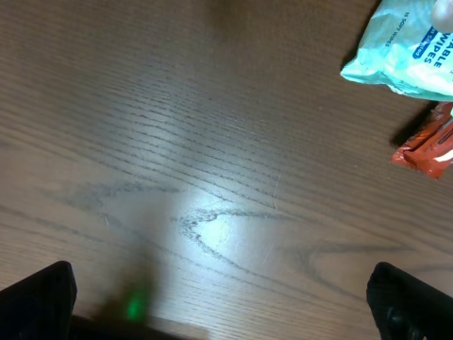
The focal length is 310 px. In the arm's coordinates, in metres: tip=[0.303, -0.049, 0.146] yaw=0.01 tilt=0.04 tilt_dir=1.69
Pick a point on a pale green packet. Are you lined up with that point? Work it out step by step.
Pale green packet: pixel (428, 62)
Going straight down, the gripper lands at: (220, 131)
Gap right in the image ≈ 0.126 m
Gap up in the image ≈ 0.057 m
Image right, in the arm's axes = (cos(yaw), sin(yaw)) = (cos(0.01), sin(0.01)) = (1.000, 0.010)
Image up, in the arm's axes = (-sin(yaw), cos(yaw)) = (-0.010, 1.000)
Move = gap right × image right + gap up × image up = 0.126 × (1.000, 0.010) + 0.057 × (-0.010, 1.000) = (0.125, 0.058) m
Goal = tip + move = (0.303, -0.049) + (0.125, 0.058) = (0.428, 0.009) m
Length of the move = √(0.125² + 0.058²) = 0.138 m
Lined up (within 0.02 m)? 0.138 ≥ 0.02, so no
